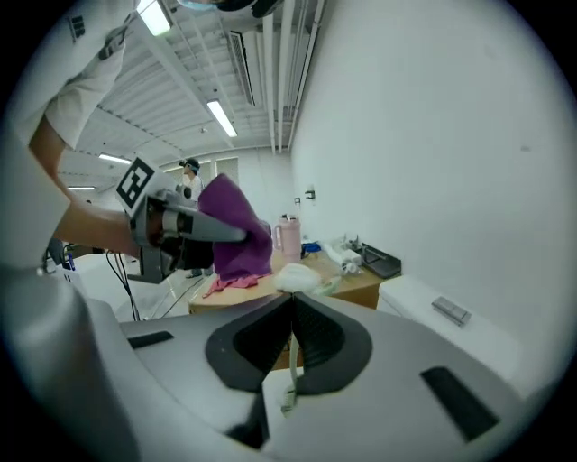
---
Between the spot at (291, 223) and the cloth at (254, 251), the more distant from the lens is the spot at (291, 223).
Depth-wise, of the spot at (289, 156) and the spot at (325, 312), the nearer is the spot at (325, 312).
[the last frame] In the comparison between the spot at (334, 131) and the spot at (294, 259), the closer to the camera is the spot at (294, 259).
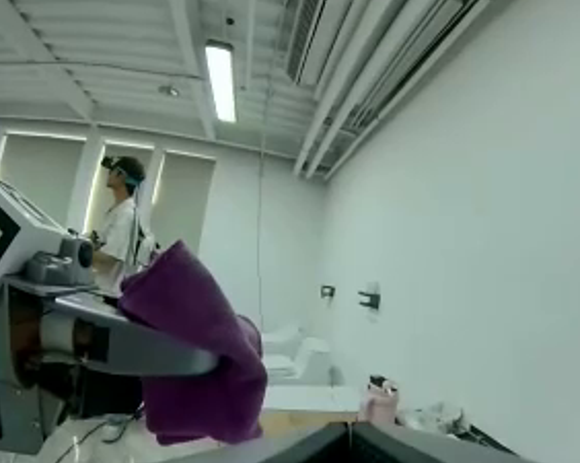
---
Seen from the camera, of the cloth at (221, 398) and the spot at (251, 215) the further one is the spot at (251, 215).
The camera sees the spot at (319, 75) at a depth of two hundred fifty-four centimetres.
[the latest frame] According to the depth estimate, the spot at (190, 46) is two hundred fifty-three centimetres from the camera.
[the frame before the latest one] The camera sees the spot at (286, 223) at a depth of fifty-six centimetres.
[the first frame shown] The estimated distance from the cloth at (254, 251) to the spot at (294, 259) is forty-six centimetres.
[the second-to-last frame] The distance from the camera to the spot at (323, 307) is eight centimetres.
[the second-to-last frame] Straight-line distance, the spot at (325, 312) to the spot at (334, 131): one hundred twenty-four centimetres.
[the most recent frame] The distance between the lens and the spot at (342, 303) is two hundred eighty-nine centimetres.
